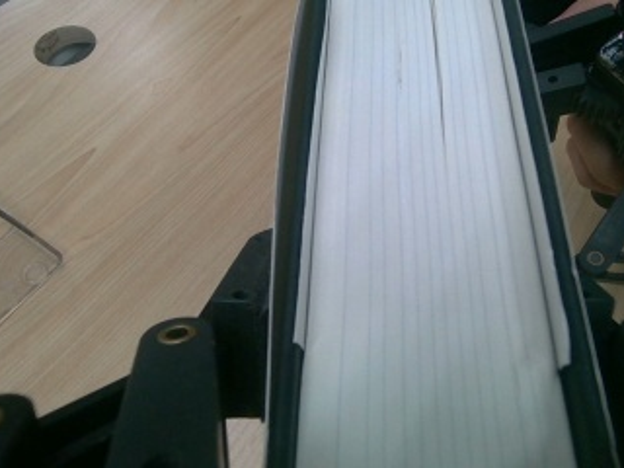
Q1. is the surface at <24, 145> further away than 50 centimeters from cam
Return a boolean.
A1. False

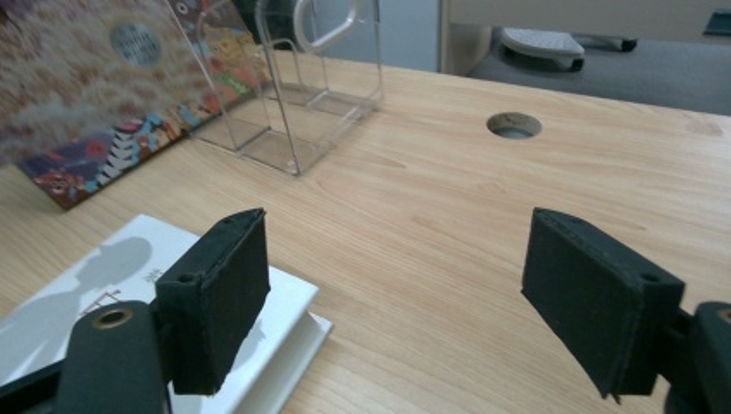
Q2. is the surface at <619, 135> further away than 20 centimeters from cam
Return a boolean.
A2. True

